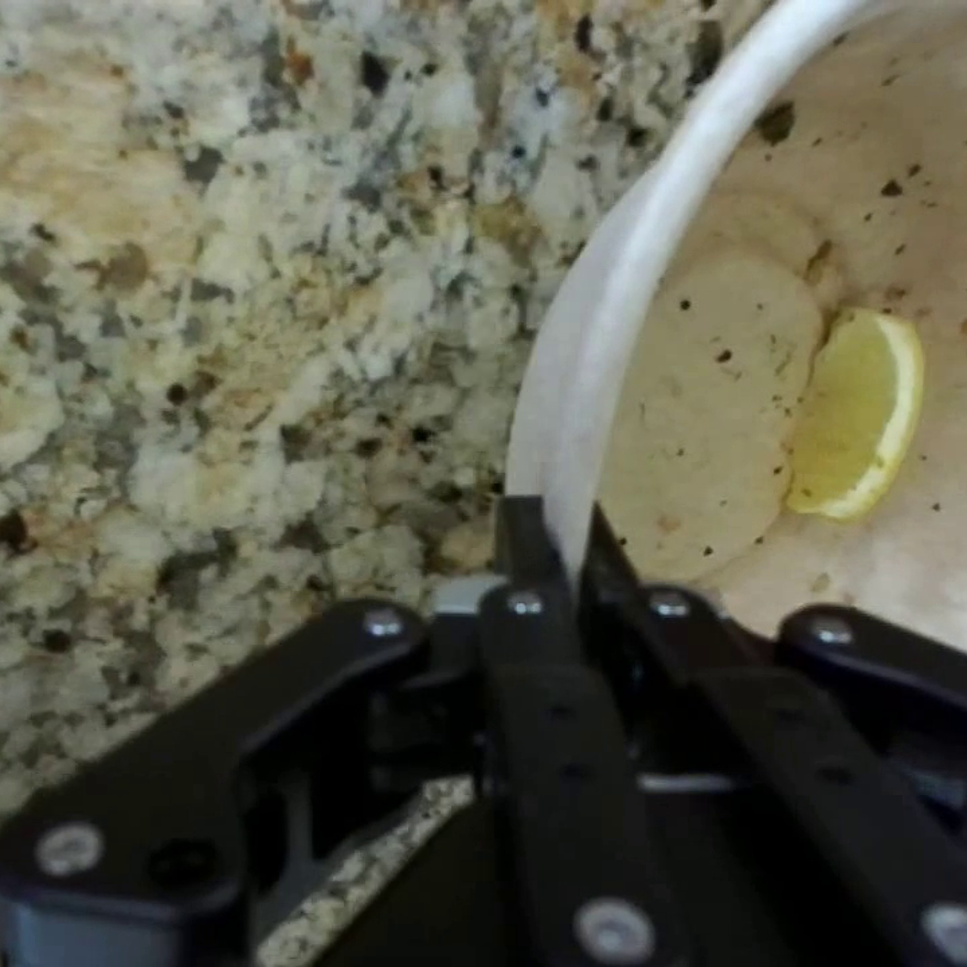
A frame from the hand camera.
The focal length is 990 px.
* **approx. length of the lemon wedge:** 5.2 cm.
